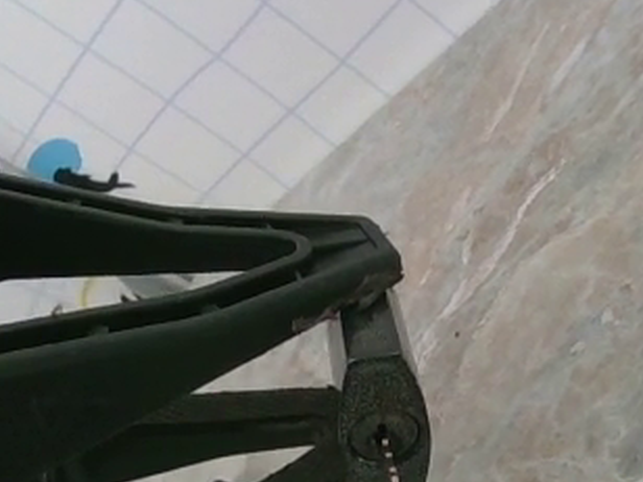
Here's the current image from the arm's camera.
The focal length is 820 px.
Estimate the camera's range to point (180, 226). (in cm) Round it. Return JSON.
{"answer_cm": 13}
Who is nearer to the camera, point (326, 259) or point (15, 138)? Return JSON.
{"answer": "point (326, 259)"}
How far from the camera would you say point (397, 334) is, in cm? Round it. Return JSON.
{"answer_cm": 12}
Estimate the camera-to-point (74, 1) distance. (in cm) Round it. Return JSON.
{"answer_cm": 67}
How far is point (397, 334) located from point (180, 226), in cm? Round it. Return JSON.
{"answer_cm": 4}
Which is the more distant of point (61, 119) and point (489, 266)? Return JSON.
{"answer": "point (61, 119)"}
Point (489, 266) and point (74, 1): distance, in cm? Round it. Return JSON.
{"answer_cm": 44}
